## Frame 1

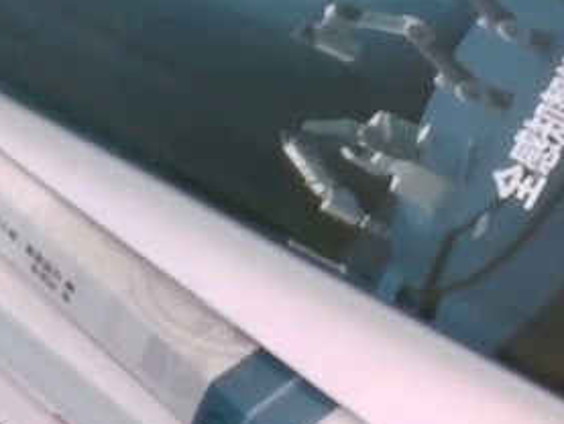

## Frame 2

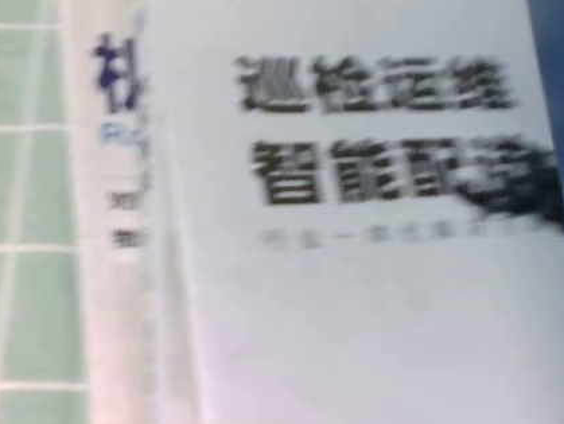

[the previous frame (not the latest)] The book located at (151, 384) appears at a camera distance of 25.5 cm.
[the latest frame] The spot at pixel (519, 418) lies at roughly 17.7 cm from the camera.
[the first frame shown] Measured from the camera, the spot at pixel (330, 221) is 27.4 cm away.
